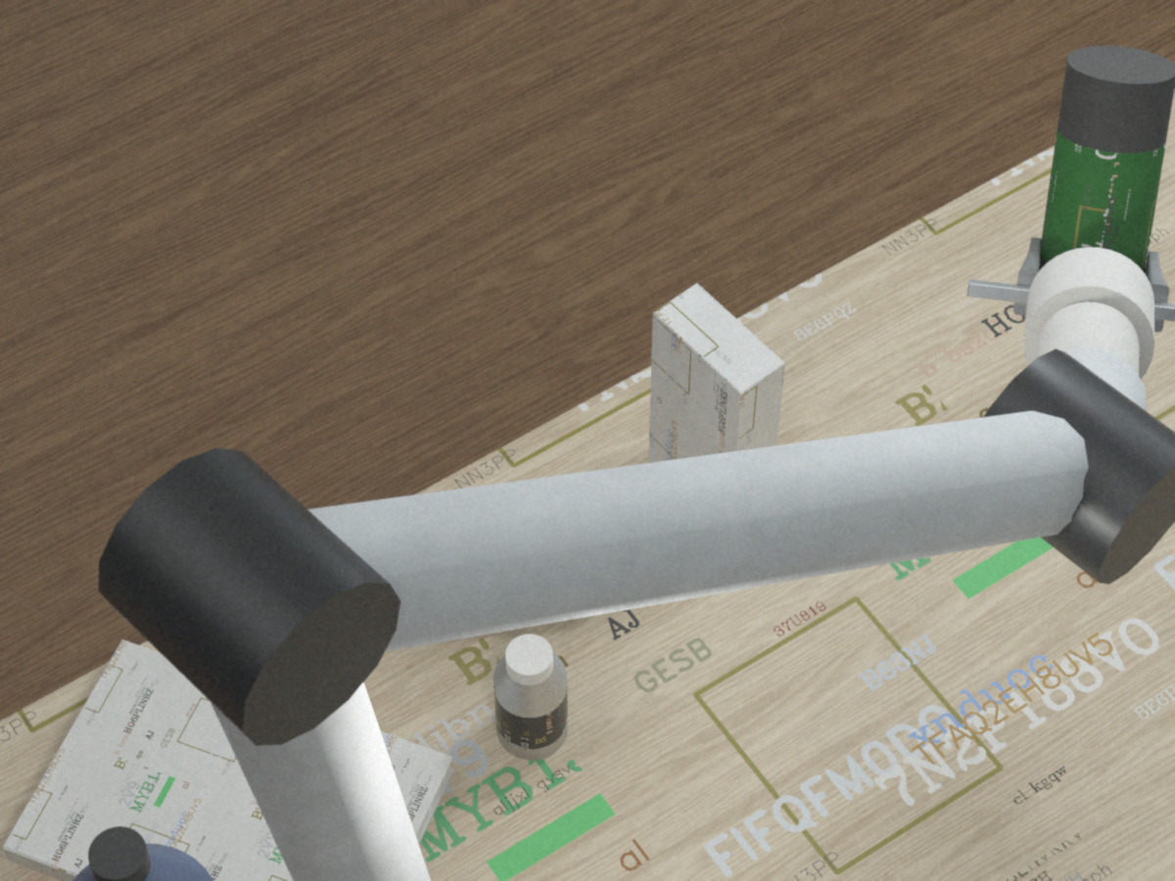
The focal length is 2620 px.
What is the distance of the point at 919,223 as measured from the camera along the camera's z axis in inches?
77.98

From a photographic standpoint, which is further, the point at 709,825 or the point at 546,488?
the point at 709,825

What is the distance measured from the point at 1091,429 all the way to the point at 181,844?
71.0 centimetres

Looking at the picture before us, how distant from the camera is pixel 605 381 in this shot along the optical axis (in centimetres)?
292.5

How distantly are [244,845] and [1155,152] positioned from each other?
712 mm

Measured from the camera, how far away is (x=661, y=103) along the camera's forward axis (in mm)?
3164

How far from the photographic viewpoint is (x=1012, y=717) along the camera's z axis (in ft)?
5.701

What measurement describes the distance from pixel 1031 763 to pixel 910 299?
0.390 metres

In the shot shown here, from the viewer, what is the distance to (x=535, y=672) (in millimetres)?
1647

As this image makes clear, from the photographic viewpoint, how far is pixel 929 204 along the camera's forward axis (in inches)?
120.95

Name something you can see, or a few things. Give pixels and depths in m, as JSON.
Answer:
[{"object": "bottle", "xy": [531, 699], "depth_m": 1.661}]

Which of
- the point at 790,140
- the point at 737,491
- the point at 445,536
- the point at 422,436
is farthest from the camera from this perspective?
the point at 790,140

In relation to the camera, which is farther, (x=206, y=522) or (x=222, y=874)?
(x=222, y=874)

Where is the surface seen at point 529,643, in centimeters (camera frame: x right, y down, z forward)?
(-3.7, 12.9, 165.9)

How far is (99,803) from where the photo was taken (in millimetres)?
1682

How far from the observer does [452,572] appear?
1022 mm

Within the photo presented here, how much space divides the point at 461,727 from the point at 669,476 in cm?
67.0

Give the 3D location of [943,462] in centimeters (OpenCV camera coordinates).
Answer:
(16.0, 1.0, 117.5)
